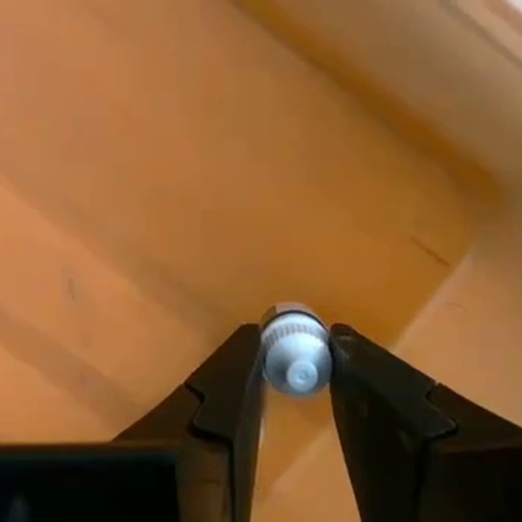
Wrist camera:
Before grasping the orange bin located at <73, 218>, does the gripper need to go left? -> yes
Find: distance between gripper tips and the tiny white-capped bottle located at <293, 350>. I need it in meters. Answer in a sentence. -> From the fingertips, the distance to the tiny white-capped bottle located at <293, 350> comes to 0.012 m.
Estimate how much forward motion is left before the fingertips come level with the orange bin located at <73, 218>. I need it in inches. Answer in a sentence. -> For the fingertips to be even with the orange bin located at <73, 218>, the arm must advance 1.8 in.
